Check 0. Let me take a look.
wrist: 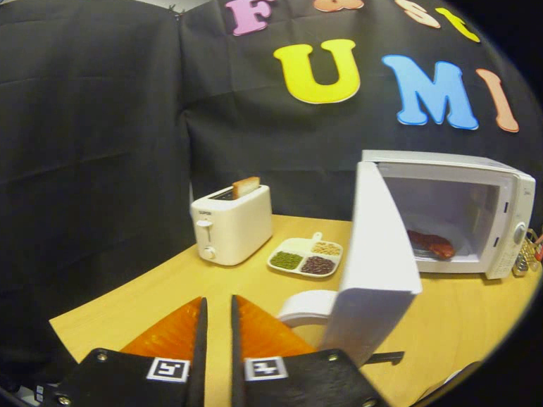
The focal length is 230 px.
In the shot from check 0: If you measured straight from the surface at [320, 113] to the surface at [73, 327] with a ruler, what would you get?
about 36.9 inches

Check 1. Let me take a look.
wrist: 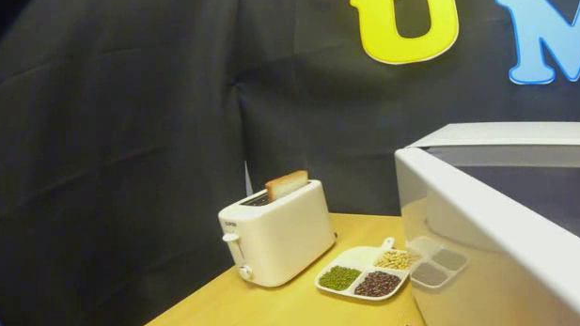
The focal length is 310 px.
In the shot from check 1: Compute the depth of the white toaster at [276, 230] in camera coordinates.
about 20.3 inches

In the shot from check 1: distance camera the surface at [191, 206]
about 35.0 inches

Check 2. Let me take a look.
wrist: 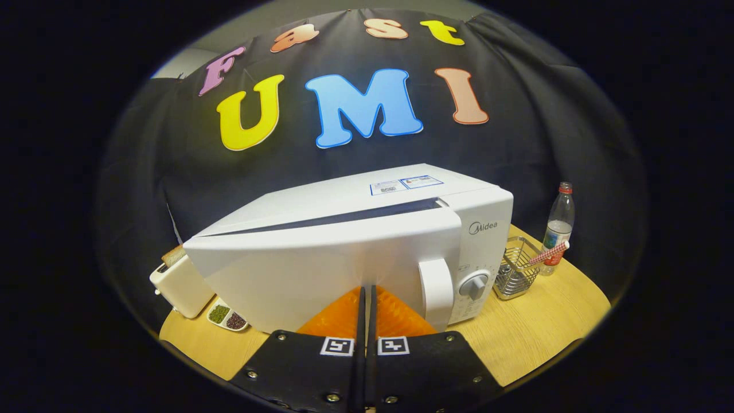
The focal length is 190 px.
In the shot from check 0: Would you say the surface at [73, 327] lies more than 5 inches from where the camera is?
yep

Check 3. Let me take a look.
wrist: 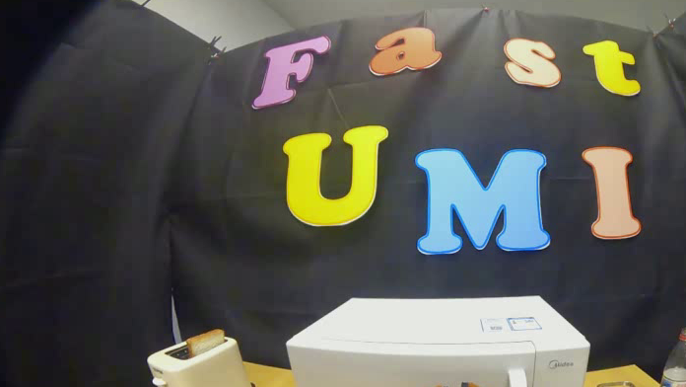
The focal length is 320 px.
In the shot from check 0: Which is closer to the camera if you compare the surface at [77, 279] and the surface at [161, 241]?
the surface at [77, 279]

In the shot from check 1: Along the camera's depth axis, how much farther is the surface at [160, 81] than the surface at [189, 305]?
about 12.0 inches

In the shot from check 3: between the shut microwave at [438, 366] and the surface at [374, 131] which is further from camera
the surface at [374, 131]

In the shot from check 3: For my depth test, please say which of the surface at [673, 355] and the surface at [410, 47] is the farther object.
the surface at [410, 47]

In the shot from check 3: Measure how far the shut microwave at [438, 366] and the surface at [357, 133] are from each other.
about 28.9 inches

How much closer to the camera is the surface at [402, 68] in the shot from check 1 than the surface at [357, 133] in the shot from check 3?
7.1 inches

